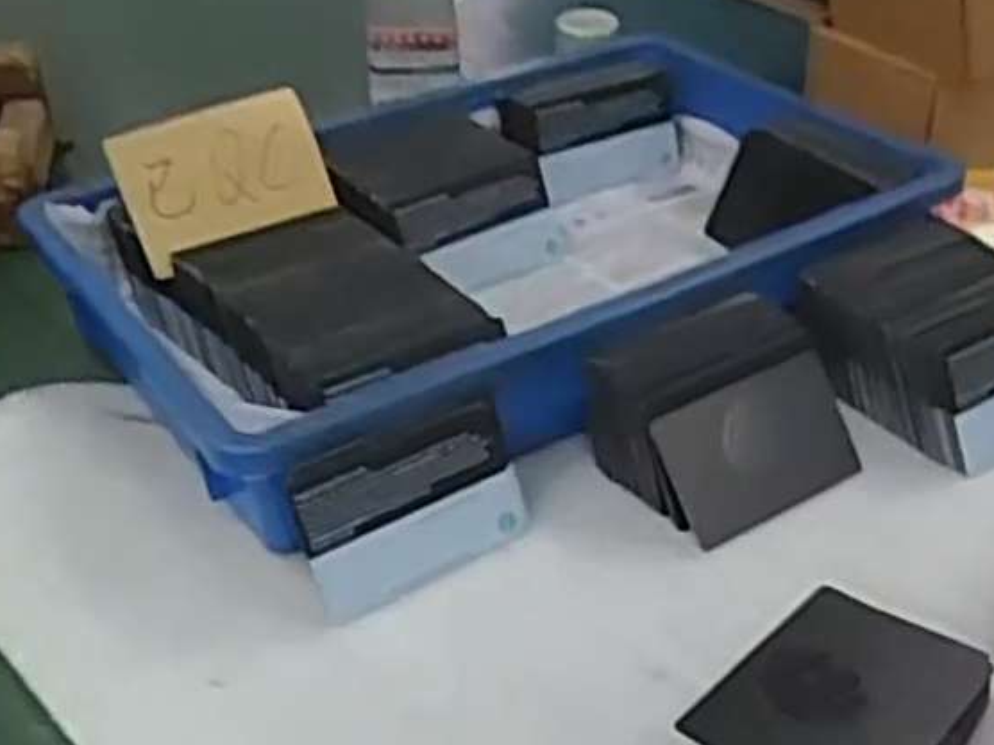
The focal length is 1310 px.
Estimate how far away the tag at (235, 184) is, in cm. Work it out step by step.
Edges: (126, 214), (315, 134)
Physical size: about 9.3 cm
Size in pixels = sqrt((315 - 126)^2 + (214 - 134)^2) = 205 px
Depth = focal length * physical size / size in pixels = 1310 * 9.3 / 205 = 59.4 cm
